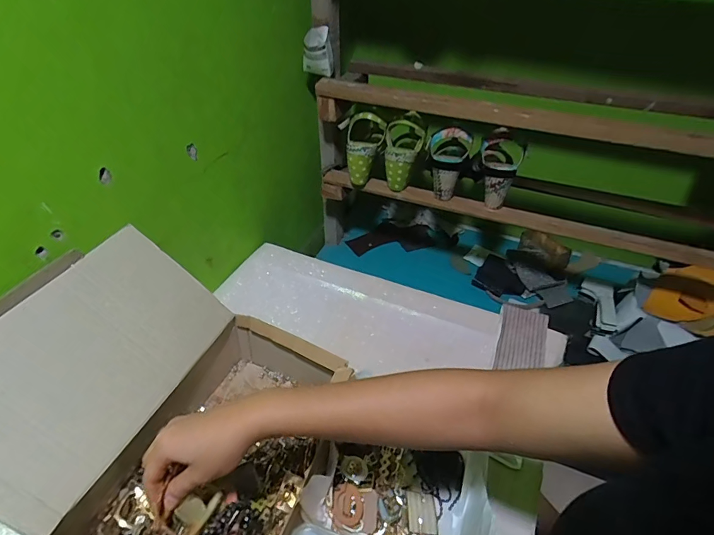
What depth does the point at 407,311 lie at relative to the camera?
2.483 ft

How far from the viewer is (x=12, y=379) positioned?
42.8 cm

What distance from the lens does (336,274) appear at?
0.82 meters

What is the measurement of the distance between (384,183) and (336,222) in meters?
0.26

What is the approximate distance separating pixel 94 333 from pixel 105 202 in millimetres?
166

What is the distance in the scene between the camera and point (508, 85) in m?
0.83

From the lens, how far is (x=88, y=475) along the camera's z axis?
43.1 centimetres

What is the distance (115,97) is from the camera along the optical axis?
0.51 m

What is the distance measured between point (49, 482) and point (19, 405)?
0.274ft

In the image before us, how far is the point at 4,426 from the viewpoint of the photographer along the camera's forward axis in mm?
411

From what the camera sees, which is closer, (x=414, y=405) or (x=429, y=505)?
(x=414, y=405)

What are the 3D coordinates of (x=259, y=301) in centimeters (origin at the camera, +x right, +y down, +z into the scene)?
(-18.5, 6.4, 78.2)

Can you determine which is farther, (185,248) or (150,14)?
(185,248)

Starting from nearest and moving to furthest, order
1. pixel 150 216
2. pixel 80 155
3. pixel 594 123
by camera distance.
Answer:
pixel 80 155 → pixel 150 216 → pixel 594 123

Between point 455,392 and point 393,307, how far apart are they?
1.353 feet

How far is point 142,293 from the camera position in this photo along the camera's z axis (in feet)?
1.78

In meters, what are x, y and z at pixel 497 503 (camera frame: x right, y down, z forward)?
(0.181, 0.302, 0.530)

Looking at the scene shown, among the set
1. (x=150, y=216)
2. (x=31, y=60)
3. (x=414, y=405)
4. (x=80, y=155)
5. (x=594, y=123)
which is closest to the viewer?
(x=414, y=405)

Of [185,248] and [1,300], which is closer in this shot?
[1,300]

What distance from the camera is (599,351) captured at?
860mm

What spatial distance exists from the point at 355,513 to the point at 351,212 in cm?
84.2

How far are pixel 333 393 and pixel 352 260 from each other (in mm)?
740

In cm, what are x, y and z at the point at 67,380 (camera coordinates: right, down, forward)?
(-31.9, 12.4, 45.4)
